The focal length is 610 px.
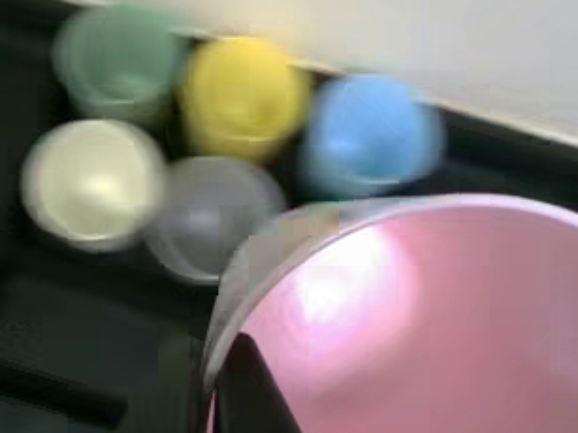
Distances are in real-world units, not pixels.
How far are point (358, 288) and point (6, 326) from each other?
32.0cm

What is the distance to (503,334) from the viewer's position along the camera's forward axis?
142 millimetres

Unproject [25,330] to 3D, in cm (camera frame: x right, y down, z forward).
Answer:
(-18.1, 7.9, 39.9)

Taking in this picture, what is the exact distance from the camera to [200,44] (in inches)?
17.72

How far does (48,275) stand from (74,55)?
158mm

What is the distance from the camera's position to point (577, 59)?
1.405ft

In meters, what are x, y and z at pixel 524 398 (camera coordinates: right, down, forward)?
(0.047, 0.037, 0.138)

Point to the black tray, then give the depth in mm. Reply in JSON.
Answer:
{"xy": [59, 356], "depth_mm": 400}

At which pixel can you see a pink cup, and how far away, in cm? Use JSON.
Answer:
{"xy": [490, 352], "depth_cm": 14.5}

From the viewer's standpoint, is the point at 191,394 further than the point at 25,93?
No

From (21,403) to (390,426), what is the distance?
31.5 centimetres

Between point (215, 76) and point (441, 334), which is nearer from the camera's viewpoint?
point (441, 334)

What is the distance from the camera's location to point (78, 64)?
1.321 ft

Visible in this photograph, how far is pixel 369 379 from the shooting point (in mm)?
162

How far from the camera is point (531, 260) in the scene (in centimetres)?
12.5

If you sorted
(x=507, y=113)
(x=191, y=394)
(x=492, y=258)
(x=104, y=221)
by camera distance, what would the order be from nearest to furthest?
(x=191, y=394), (x=492, y=258), (x=104, y=221), (x=507, y=113)

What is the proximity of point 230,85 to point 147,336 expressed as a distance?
0.18 meters

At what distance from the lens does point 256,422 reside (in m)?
0.07

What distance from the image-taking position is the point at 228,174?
38.7 centimetres
